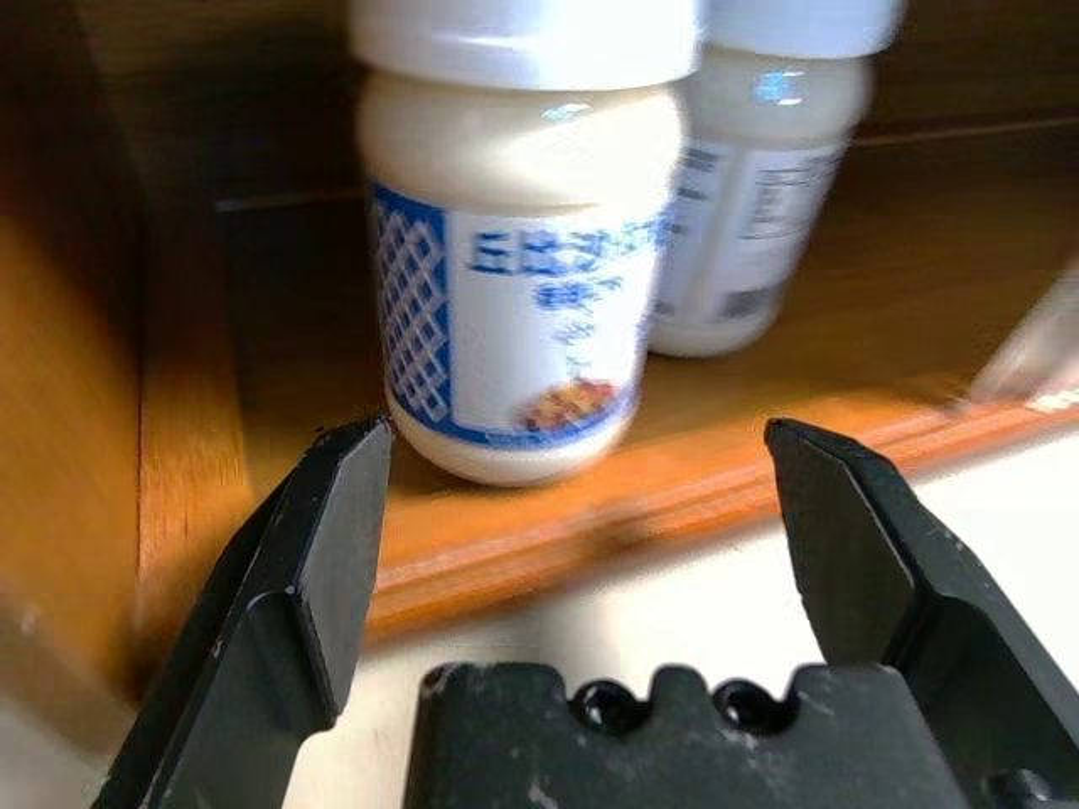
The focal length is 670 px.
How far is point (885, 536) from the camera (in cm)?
7.7
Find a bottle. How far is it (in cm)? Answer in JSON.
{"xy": [518, 125], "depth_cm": 9.6}
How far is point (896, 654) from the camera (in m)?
0.074
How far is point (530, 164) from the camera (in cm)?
9.8
